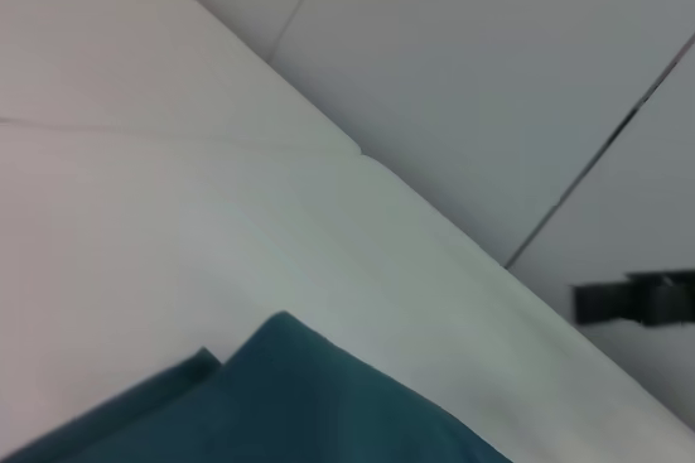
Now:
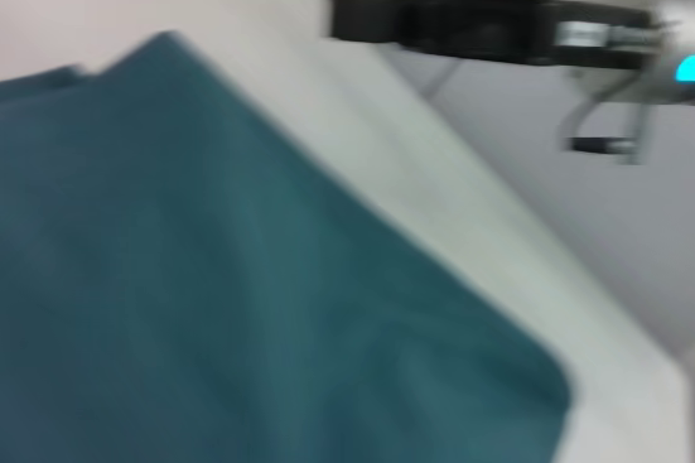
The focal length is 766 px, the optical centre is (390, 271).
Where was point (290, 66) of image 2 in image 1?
[391, 271]
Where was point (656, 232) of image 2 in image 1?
out of view
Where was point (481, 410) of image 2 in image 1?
out of view
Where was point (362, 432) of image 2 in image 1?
out of view
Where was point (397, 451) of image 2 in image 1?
out of view
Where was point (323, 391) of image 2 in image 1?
out of view
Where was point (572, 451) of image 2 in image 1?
out of view
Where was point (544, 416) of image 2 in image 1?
out of view
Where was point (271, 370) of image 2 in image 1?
out of view
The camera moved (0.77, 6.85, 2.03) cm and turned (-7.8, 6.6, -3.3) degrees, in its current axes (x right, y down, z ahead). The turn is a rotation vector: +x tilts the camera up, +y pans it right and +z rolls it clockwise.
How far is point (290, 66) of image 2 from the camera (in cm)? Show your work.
In image 1: (391, 271)
Lens distortion: small
With the camera's turn undone = (391, 271) rotated by (7.8, -6.6, 3.3) degrees = (305, 163)
Disparity in y = 163 - 66 = 97 px
Pixels from centre = 163 - 271 = -108 px
Depth = (focal length * move down - pixels from centre * move ahead) / disparity = (766 * 6.85 - (-108) * 2.03) / 97 = (5247.1 - (-219.24)) / 97 = 5466.34 / 97 = 56.4 cm
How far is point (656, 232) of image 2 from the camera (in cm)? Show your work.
In image 1: out of view, so can't triangulate
Depth ~ 77.4 cm
